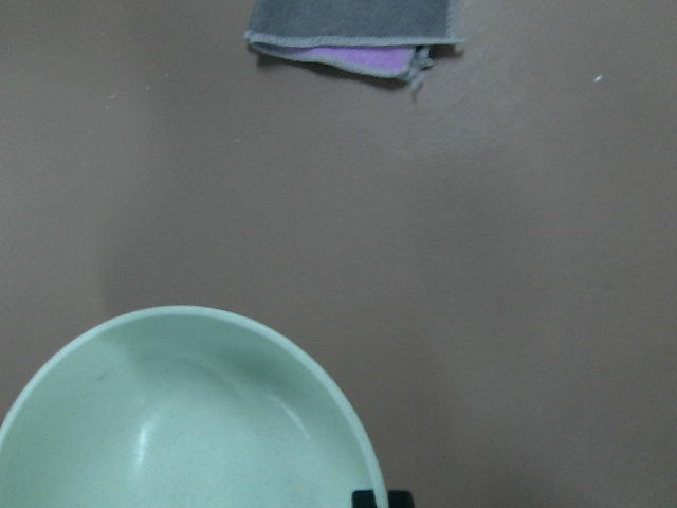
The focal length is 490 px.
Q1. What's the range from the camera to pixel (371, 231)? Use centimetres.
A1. roughly 30.3 centimetres

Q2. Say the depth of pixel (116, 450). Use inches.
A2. roughly 8.2 inches

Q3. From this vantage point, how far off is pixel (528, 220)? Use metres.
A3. roughly 0.287 metres

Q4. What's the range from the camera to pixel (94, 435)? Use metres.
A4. roughly 0.205 metres

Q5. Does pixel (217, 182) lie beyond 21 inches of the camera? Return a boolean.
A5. false

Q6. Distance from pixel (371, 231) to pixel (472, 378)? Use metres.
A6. roughly 0.105 metres

